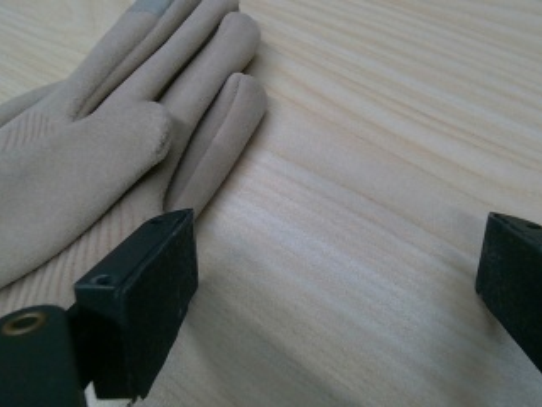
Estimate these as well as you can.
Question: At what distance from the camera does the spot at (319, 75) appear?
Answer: About 143mm from the camera.

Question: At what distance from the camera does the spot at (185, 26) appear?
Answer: About 134mm from the camera.

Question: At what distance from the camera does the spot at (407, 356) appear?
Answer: About 92mm from the camera.

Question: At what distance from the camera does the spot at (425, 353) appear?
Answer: About 92mm from the camera.

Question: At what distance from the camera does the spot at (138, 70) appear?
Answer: About 126mm from the camera.

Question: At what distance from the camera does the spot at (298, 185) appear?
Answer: About 119mm from the camera.

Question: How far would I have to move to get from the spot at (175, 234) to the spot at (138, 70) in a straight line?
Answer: I'd say 74mm.

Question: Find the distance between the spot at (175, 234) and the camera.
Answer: 78mm.

